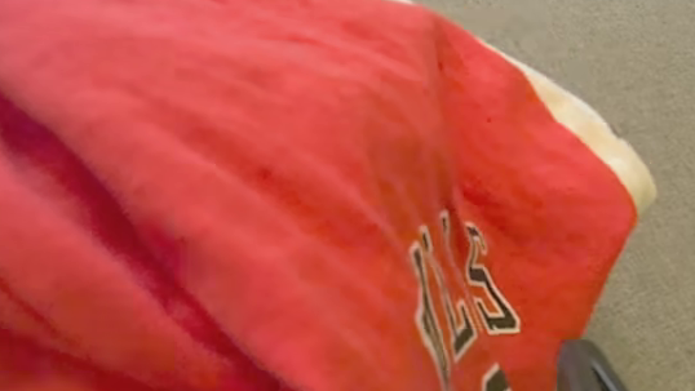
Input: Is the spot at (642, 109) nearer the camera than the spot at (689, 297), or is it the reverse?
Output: The spot at (689, 297).
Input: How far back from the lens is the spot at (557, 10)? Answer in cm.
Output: Approx. 33.4 cm.
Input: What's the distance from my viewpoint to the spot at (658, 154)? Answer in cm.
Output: Approx. 28.0 cm.
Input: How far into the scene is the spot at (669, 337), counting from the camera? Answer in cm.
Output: Approx. 21.7 cm.
